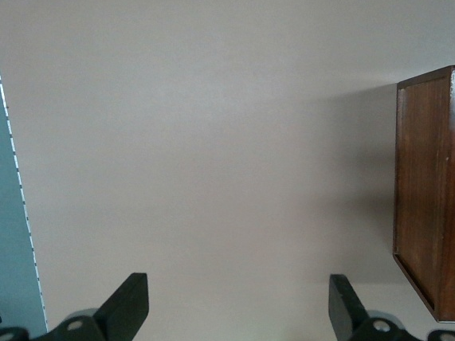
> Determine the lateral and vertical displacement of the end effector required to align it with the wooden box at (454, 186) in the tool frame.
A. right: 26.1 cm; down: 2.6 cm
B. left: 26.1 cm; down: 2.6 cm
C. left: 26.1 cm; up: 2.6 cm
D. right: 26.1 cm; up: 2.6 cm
D
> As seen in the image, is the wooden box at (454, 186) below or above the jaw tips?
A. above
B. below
A
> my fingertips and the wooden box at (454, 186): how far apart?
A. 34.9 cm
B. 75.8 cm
A
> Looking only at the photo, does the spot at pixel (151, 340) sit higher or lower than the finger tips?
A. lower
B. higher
A
